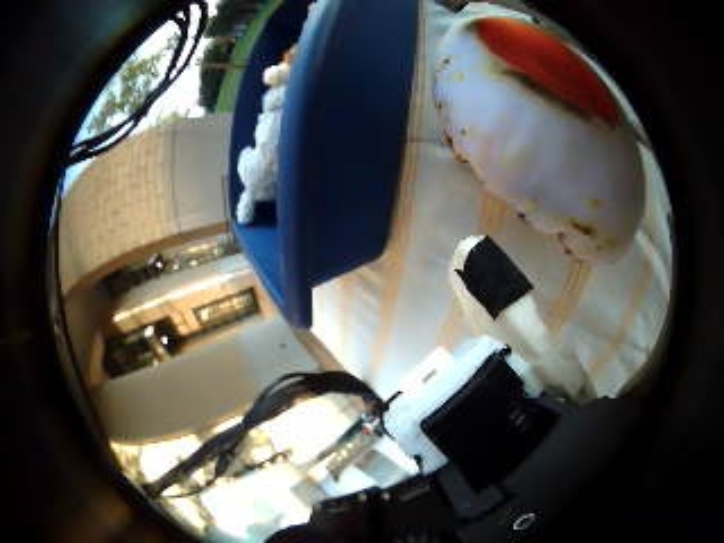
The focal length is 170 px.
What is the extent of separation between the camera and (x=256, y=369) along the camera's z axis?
274.1 cm

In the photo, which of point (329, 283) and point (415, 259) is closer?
point (415, 259)

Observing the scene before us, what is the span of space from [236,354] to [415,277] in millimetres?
4303

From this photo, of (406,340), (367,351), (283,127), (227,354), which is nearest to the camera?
(283,127)

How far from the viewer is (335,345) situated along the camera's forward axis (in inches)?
11.19

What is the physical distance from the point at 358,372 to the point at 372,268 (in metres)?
0.193

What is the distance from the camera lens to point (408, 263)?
0.138 metres

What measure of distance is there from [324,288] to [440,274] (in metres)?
0.177

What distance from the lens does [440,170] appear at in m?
0.098

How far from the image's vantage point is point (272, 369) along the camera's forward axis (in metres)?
2.817

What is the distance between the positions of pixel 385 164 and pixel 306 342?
143.26 inches

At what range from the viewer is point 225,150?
31.57 inches

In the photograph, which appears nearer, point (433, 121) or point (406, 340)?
point (433, 121)

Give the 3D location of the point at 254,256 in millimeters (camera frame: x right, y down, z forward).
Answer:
(-96, -9, 142)

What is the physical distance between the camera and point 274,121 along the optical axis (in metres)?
0.106

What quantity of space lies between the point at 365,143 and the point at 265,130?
4.24 inches

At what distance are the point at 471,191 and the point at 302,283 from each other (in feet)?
0.362

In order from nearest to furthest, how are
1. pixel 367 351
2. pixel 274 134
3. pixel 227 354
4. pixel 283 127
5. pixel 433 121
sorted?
1. pixel 283 127
2. pixel 433 121
3. pixel 274 134
4. pixel 367 351
5. pixel 227 354

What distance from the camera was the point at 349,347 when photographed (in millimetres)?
251

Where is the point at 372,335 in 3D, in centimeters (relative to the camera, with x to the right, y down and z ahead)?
(1.6, 8.4, 20.0)

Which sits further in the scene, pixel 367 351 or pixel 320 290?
pixel 320 290

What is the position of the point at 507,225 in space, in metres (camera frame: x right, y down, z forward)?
(0.086, -0.024, 0.078)

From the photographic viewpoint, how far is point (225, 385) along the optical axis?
2.261m
